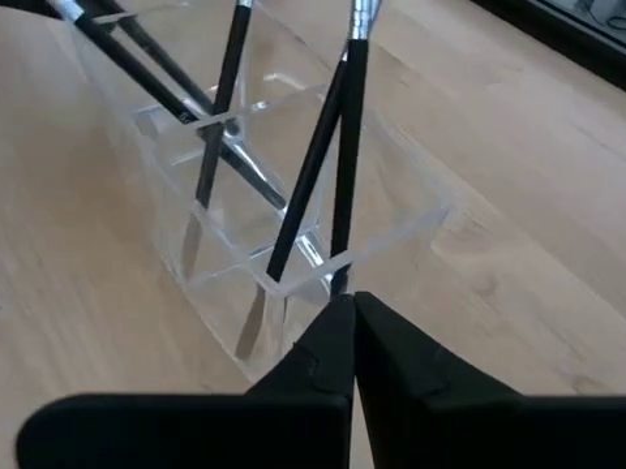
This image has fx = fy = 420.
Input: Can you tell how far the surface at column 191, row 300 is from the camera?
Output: 176 millimetres
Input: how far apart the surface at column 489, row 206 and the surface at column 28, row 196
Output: 232 millimetres
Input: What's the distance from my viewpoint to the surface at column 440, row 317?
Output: 182 millimetres
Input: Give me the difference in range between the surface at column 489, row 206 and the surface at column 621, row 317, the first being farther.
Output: 34 millimetres
